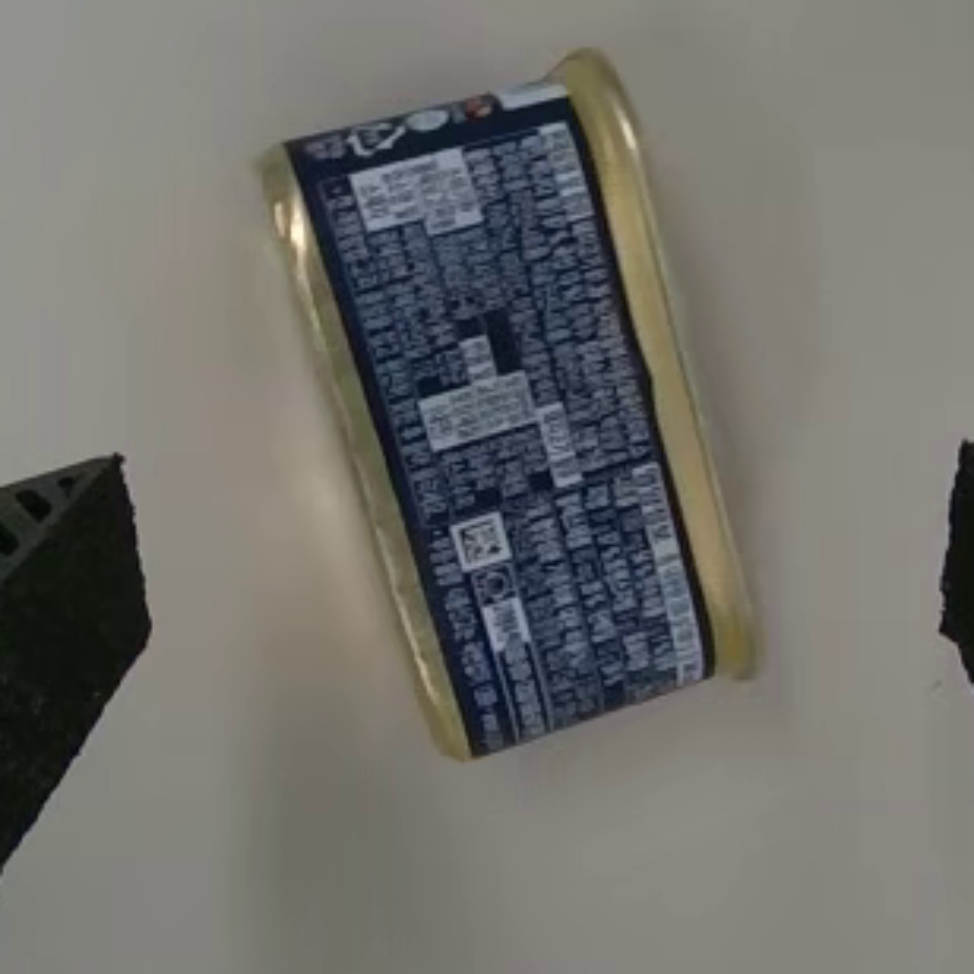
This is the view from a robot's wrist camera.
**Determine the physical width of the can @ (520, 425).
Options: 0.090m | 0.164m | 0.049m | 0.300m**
0.049m

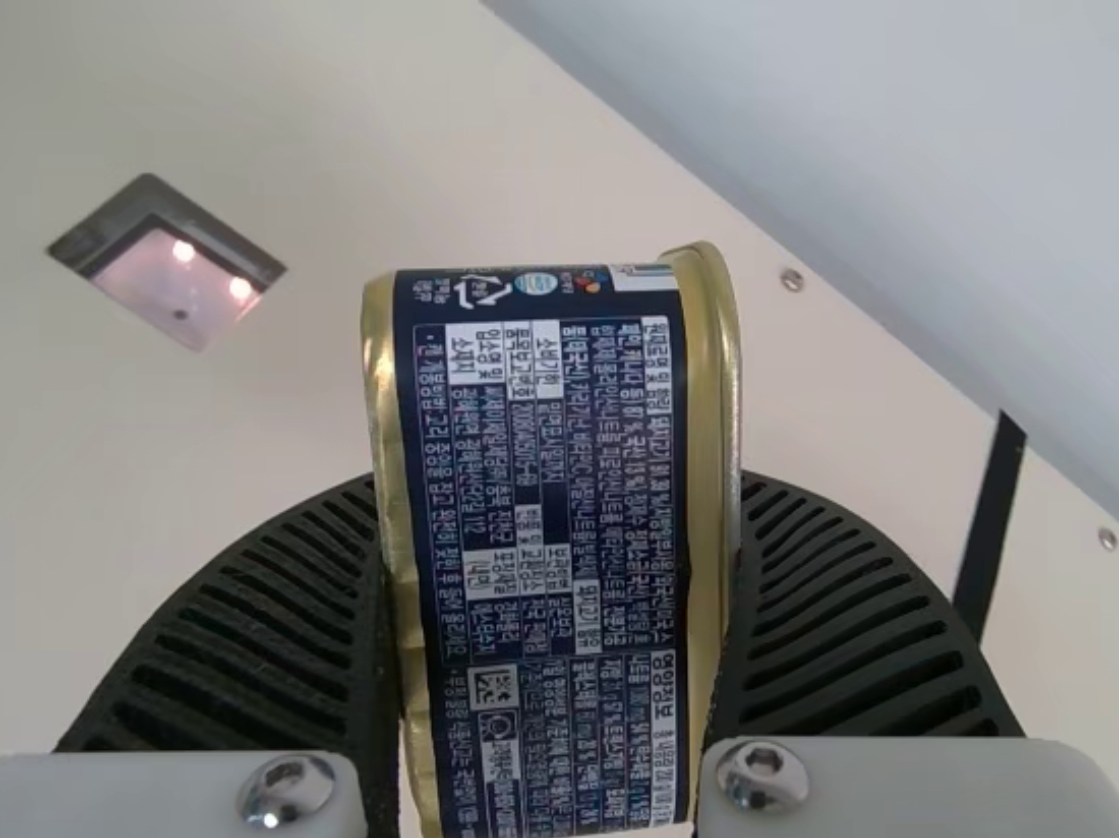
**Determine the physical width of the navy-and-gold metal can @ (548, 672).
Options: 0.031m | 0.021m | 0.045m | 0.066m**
0.045m

